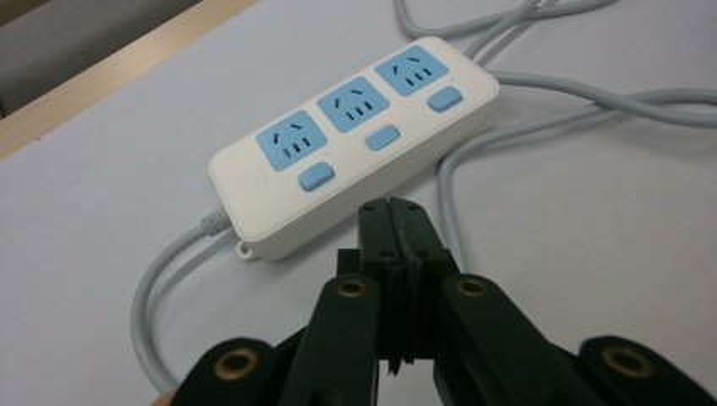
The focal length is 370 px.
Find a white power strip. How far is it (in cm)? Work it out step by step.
Pixel: (322, 161)
Edge pixels: (230, 217), (476, 65)
Size in pixels = √((476 - 230)² + (217 - 65)²) = 289 px
Real size ≈ 16.6 cm
Distance from the camera = focal length · real size / size in pixels = 370 · 16.6 / 289 = 21.3 cm
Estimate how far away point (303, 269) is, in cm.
20.5
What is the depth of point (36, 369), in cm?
20.2
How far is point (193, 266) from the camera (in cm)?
21.7
